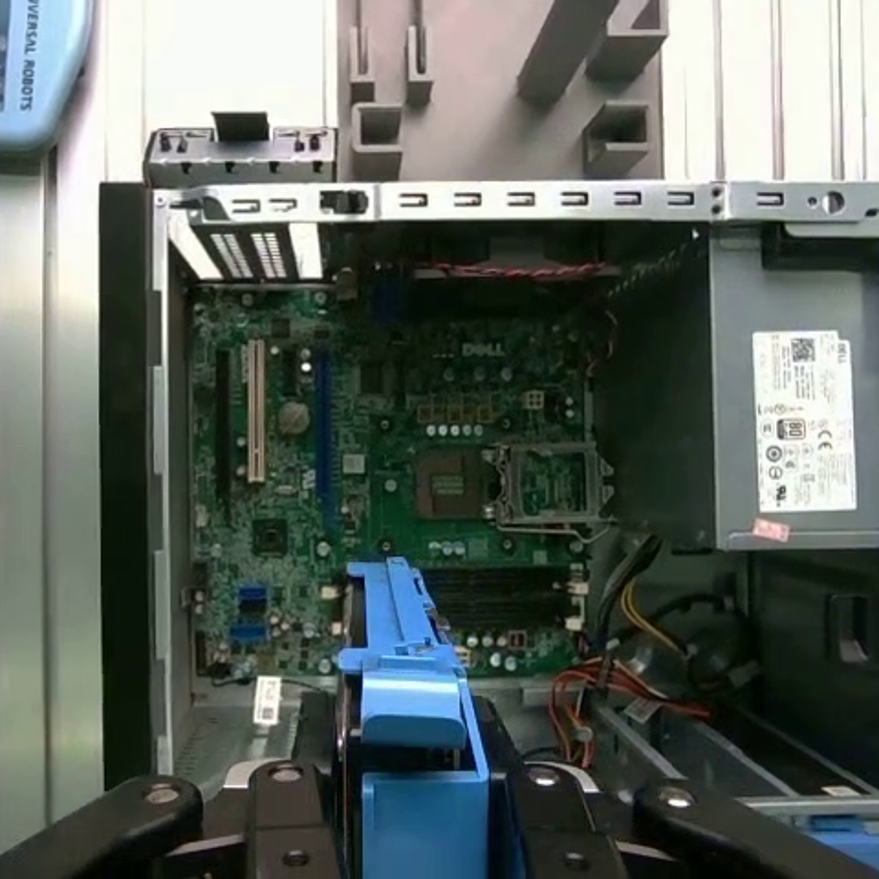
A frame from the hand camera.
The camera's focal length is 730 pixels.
Q1. What would you say the width of the white sticker at (x=803, y=374) is? I need it in inches.
A1. 1.6 inches

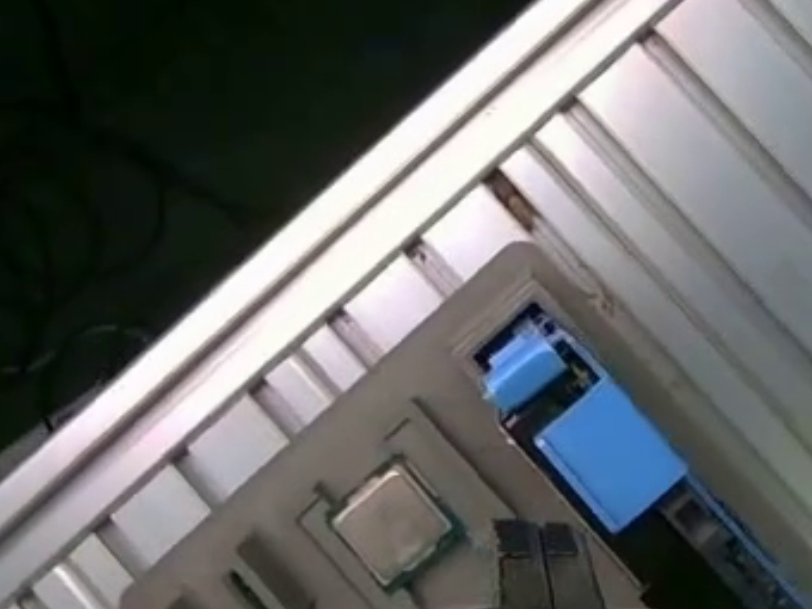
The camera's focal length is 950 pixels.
Q2. What would you say the width of the processor chip is? I need it in inches.
A2. 1.3 inches

